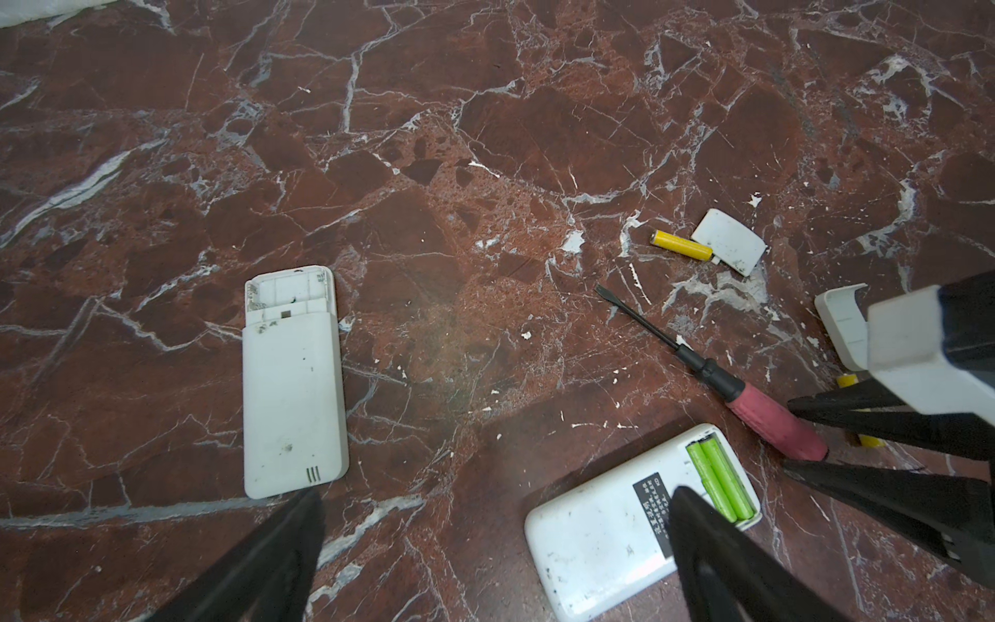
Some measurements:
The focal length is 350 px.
the yellow battery near (665, 240) lateral side relative to the gripper = right
the screwdriver L/R of the jaws = right
the screwdriver depth along approach from the gripper tips (centimetres) = 9.4
the yellow battery near (665, 240) axial distance ahead of gripper (centimetres) = 19.1
